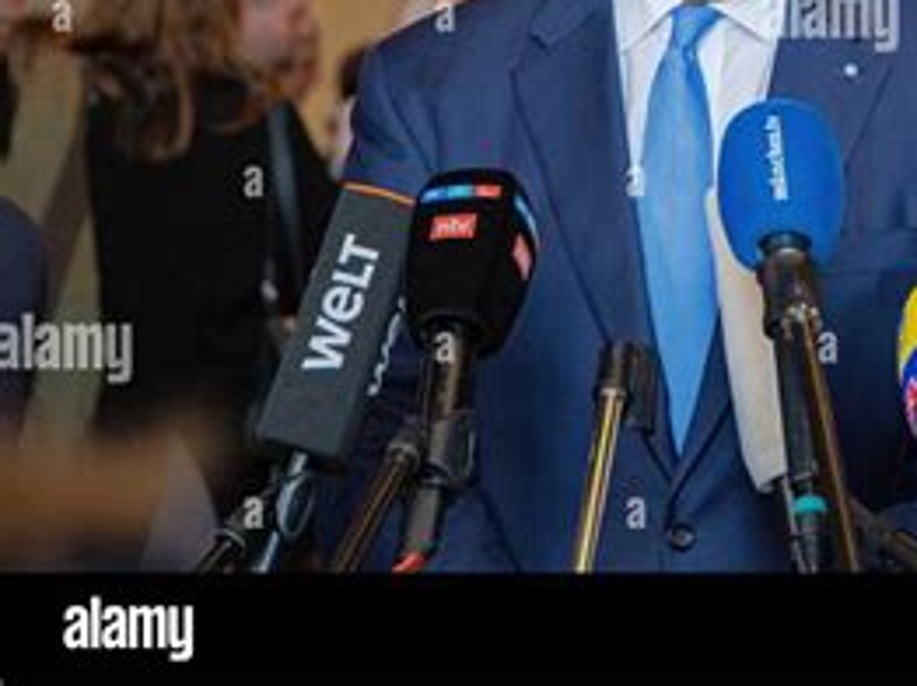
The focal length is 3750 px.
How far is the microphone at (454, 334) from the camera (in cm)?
188.7
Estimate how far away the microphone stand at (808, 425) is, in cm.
182.0
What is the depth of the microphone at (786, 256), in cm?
193.9
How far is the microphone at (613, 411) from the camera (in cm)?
193.5
